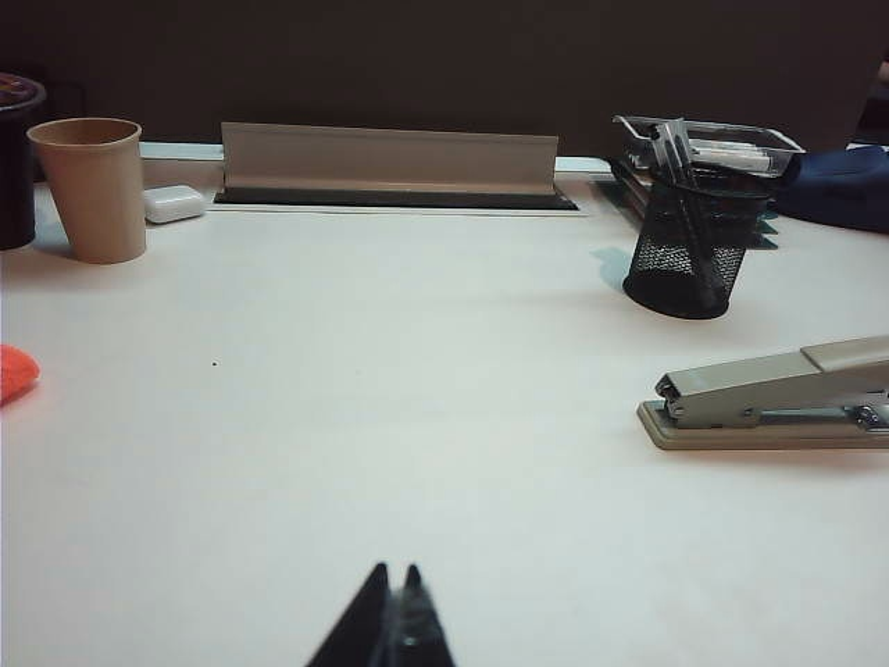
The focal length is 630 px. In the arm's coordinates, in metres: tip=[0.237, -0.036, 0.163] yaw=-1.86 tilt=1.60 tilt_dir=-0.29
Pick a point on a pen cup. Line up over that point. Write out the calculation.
Pen cup: pixel (696, 232)
Where the gripper would land: below the image
Error right in the image ≈ 0.184 m
Error up in the image ≈ 0.381 m
Image right, in the arm's axes = (cos(yaw), sin(yaw)) = (cos(-1.86), sin(-1.86)) = (-0.285, -0.958)
Image up, in the arm's axes = (-sin(yaw), cos(yaw)) = (0.958, -0.285)
Move = error right × image right + error up × image up = 0.184 × (-0.285, -0.958) + 0.381 × (0.958, -0.285) = (0.313, -0.285) m
Target = tip + move = (0.237, -0.036) + (0.313, -0.285) = (0.550, -0.321) m
Length of the move = √(0.313² + (-0.285)²) = 0.423 m
Lined up before the move (within 0.02 m)? 0.423 ≥ 0.02, so no
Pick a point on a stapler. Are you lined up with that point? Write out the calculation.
Stapler: pixel (820, 396)
Where the gripper would land: below the image
Error right in the image ≈ 0.212 m
Error up in the image ≈ 0.231 m
Image right, in the arm's axes = (cos(yaw), sin(yaw)) = (cos(-1.86), sin(-1.86)) = (-0.285, -0.958)
Image up, in the arm's axes = (-sin(yaw), cos(yaw)) = (0.958, -0.285)
Move = error right × image right + error up × image up = 0.212 × (-0.285, -0.958) + 0.231 × (0.958, -0.285) = (0.161, -0.269) m
Target = tip + move = (0.237, -0.036) + (0.161, -0.269) = (0.398, -0.305) m
Length of the move = √(0.161² + (-0.269)²) = 0.313 m
Lined up (within 0.02 m)? 0.313 ≥ 0.02, so no
